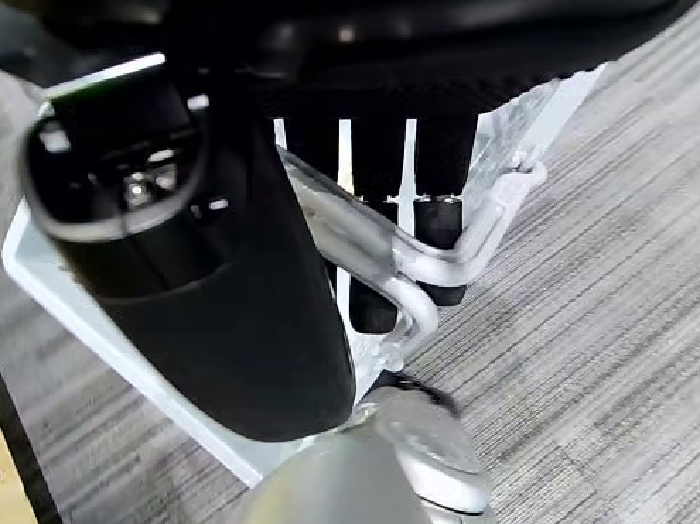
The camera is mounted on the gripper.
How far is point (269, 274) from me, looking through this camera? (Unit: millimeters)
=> It's about 63 mm away.
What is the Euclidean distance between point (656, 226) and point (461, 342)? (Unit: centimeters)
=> About 33.1 cm apart.
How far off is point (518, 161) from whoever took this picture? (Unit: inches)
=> Depth: 6.8 in.
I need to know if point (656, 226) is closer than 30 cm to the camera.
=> nope
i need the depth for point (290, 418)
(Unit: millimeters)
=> It's about 84 mm away.
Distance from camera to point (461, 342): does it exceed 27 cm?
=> yep
